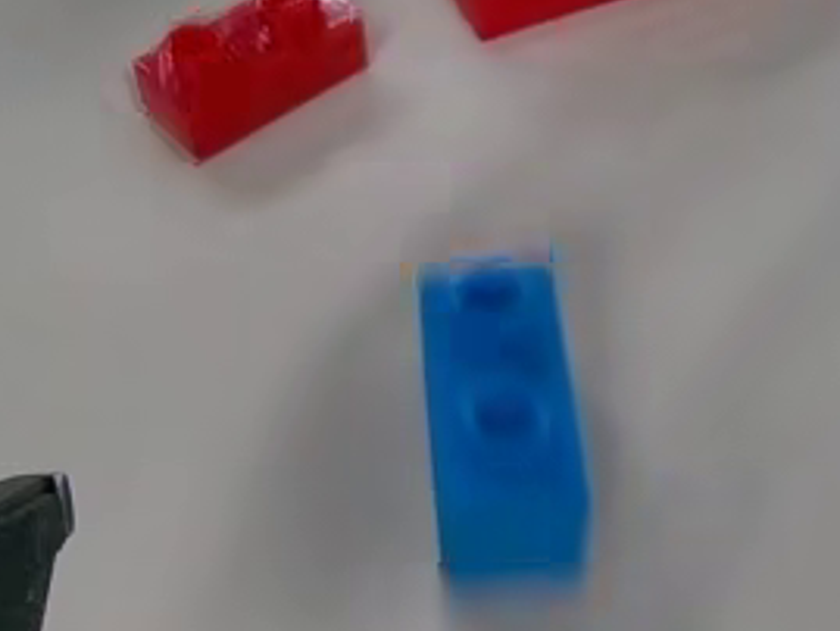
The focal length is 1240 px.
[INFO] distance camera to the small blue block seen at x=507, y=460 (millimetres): 143
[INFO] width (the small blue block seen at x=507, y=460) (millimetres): 17
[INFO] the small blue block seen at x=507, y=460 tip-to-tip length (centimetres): 4
